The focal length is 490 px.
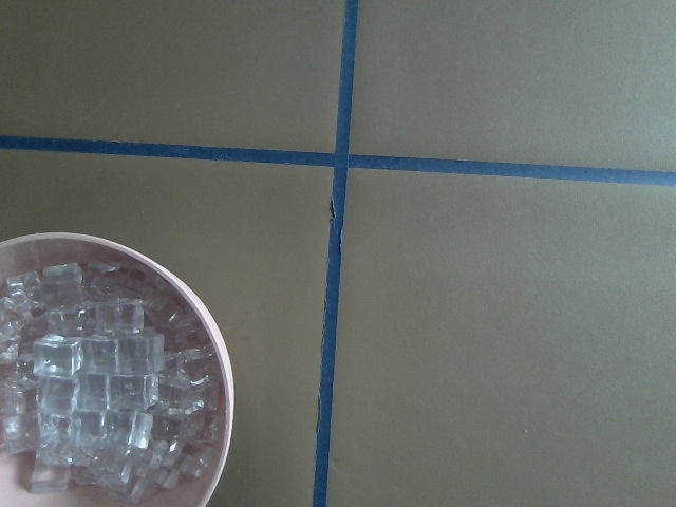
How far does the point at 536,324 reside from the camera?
1.211 ft

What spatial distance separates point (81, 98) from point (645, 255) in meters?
0.447

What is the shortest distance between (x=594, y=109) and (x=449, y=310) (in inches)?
7.37

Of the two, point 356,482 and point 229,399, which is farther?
point 356,482

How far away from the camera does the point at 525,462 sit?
368mm

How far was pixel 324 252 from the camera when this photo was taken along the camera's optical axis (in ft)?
1.222

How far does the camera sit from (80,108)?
377 millimetres

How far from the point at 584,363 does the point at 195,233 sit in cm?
31.1

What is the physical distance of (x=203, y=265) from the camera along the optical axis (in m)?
0.374

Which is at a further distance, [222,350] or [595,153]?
[595,153]

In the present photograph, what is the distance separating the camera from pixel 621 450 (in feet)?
1.203

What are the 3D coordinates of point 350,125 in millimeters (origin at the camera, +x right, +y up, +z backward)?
(8, 97, -373)

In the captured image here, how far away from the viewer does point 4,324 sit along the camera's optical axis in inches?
12.78

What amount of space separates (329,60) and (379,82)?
0.042 meters

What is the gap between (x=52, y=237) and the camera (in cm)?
27.8

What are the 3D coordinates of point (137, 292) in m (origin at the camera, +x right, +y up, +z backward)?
(-0.135, -0.027, -0.326)

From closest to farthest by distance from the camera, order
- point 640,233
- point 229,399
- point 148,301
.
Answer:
1. point 229,399
2. point 148,301
3. point 640,233

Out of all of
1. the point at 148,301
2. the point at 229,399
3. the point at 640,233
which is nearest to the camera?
the point at 229,399

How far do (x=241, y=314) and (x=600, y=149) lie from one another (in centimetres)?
30.0

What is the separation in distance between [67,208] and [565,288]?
38.6cm

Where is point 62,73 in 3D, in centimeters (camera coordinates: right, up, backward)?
(-21.4, 13.9, -37.8)

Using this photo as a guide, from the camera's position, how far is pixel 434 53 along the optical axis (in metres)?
0.372
